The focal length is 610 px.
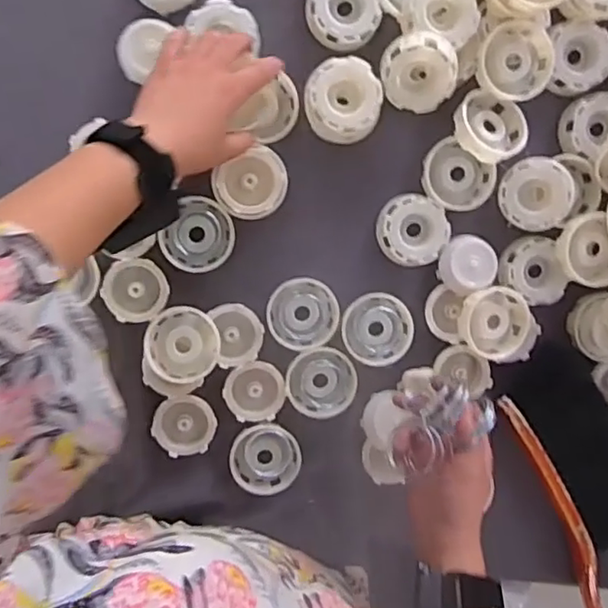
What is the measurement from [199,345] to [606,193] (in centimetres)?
39.5

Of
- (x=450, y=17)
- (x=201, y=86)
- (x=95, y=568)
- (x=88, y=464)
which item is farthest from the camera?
(x=450, y=17)

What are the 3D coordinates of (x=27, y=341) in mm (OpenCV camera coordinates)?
(-153, 21, 330)

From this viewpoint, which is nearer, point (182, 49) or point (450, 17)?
point (182, 49)

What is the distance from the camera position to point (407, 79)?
524mm

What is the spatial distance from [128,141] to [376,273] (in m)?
0.262

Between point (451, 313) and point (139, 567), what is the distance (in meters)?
0.376

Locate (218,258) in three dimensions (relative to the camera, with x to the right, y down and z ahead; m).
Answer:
(-0.078, -0.042, 0.546)

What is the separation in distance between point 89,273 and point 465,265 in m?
0.336

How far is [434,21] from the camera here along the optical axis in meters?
0.528

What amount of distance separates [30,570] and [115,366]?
28.8 cm

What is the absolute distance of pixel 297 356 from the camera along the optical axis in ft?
1.832

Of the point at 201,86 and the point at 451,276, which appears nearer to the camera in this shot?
the point at 201,86

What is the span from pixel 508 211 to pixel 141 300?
13.49 inches

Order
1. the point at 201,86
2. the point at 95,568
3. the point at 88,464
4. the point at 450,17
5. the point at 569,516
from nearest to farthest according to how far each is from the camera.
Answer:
the point at 95,568 < the point at 88,464 < the point at 201,86 < the point at 450,17 < the point at 569,516

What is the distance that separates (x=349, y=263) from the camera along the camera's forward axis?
22.12 inches

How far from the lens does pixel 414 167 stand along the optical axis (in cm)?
55.8

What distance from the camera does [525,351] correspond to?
57.6cm

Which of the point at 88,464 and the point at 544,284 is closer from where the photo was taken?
the point at 88,464

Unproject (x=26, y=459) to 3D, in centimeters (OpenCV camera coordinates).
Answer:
(-16.0, 8.9, 34.7)

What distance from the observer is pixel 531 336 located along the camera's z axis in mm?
574

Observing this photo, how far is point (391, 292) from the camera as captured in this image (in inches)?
22.29

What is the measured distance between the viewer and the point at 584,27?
1.803 feet
